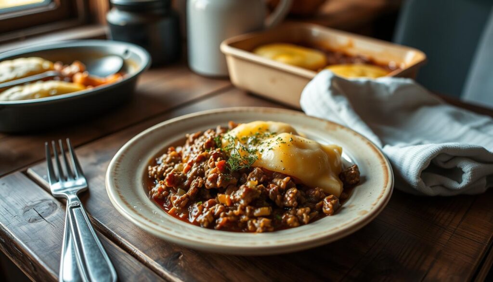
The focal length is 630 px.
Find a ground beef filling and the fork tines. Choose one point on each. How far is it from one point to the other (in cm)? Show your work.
Ground beef filling: pixel (235, 190), depth ≈ 55.3 cm
Fork tines: pixel (60, 170), depth ≈ 61.3 cm
Offset in the image plane ≈ 17.1 cm
Depth offset = 61.3 − 55.3 = 6.0 cm
Straight-line distance = √(offset in the image plane² + depth offset²) = √(17.1² + 6.0²) = 18.1 cm
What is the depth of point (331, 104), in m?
0.689
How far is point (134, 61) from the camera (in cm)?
85.3
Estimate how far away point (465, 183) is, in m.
0.585
